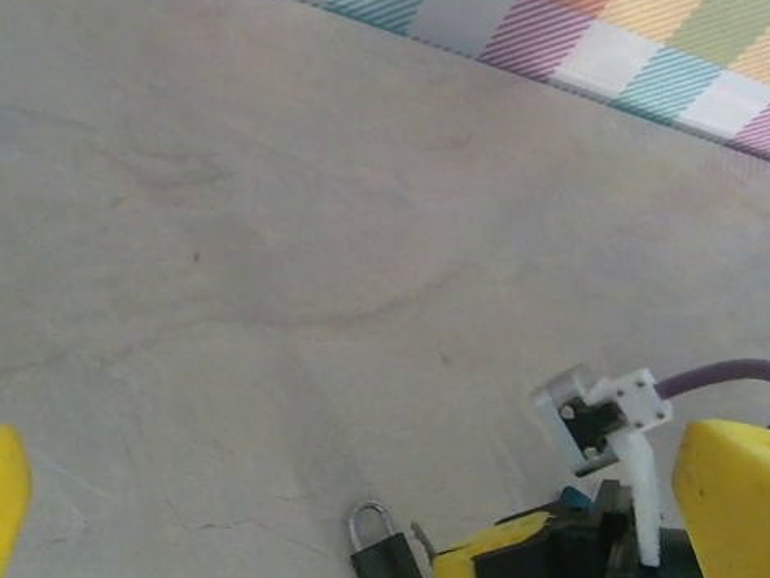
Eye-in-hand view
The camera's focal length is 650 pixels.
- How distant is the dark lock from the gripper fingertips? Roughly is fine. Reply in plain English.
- Estimated at 0.29 metres.
